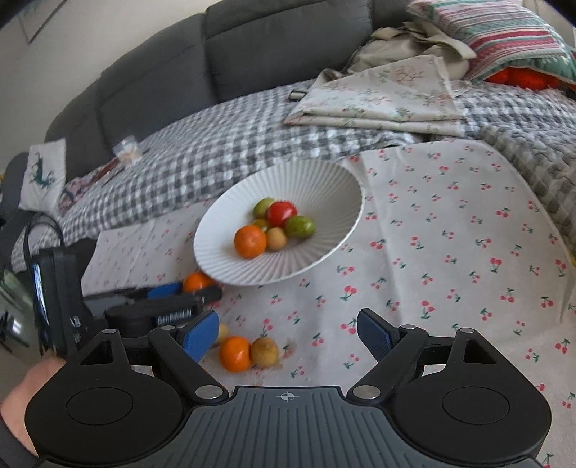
Q1. is point (282,220) behind point (356,47) depth-wise
A1. Nope.

Q2. Say the depth of point (496,114).
A2. Estimated at 32.2 cm.

Q3. What's the as-the-crow-flies distance from point (220,353) to point (282,220)?
A3. It's about 16.8 cm.

Q4. Say how far point (283,107) is from point (496,114).
A4. Just about 45.7 cm.

Q5. Find the distance between point (148,96) and the camera.
A5. Around 82.3 cm.

Q6. I'd like the distance from the camera to point (260,273).
A6. That's 27.1 cm.

Q7. in the picture how much farther away point (283,107) is than point (220,353)
A7. The gap is 33.4 cm.

Q8. How far is it from point (356,47) over to point (148,96)?
A8. Best guess: 77.6 cm.

